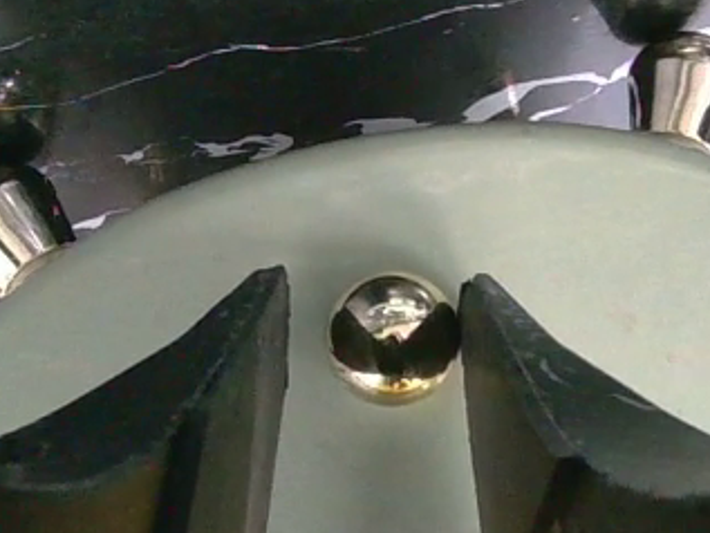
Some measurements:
Question: which one is more distant the point at x=408, y=379 or the point at x=52, y=209
A: the point at x=408, y=379
B: the point at x=52, y=209
Answer: B

Question: The point at x=561, y=234 vs the point at x=556, y=464: how much deeper into the scene is the first?
A: 27.3 cm
B: 8.5 cm
C: 15.2 cm
Answer: B

Question: Please verify whether the lens is less than 40 cm from the point at x=86, y=180.
A: Yes
B: No
Answer: A

Question: Are the camera and the point at x=697, y=45 separated by more than 10 cm?
A: No
B: Yes
Answer: B

Question: Please compute the straight-line distance between the point at x=408, y=379 and the point at x=52, y=209.
A: 16.0 cm
B: 8.8 cm
C: 52.9 cm
D: 29.1 cm
Answer: B

